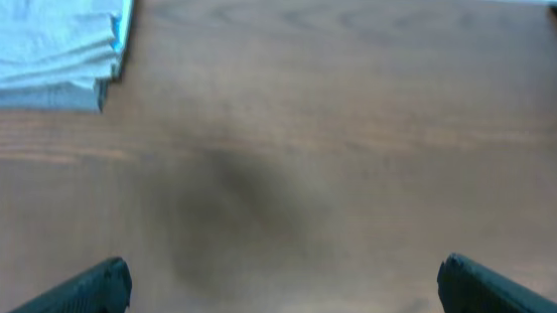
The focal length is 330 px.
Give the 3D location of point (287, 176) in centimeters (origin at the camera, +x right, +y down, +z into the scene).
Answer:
(1.1, 2.3, 37.5)

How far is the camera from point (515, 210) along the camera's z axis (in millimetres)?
401

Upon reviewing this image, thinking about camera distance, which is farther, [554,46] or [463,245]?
[554,46]

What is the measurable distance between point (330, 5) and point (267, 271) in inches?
17.27

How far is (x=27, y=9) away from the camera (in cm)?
38.3

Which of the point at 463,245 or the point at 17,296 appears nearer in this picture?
the point at 17,296

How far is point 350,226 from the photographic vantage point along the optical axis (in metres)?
0.36

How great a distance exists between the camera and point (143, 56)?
429 millimetres

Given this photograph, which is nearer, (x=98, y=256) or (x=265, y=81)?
(x=98, y=256)

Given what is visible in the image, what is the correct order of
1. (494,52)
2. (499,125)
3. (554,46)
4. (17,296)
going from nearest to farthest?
(17,296) < (499,125) < (494,52) < (554,46)

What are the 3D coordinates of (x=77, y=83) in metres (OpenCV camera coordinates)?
(-0.221, -0.081, 0.362)

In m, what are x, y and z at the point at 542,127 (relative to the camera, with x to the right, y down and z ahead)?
(0.403, -0.045, 0.486)

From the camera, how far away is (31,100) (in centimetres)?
36.2

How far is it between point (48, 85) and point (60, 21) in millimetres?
76

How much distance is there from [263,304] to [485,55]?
1.782 ft

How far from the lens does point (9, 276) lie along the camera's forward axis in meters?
0.29

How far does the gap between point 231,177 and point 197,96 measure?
12.0cm

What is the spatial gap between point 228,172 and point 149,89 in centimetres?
15.0

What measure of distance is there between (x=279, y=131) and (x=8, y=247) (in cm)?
29.1

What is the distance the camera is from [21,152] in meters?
0.34

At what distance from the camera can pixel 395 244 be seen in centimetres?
35.5

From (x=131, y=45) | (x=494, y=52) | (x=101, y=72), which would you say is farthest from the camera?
(x=494, y=52)

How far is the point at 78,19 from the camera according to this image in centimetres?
37.7
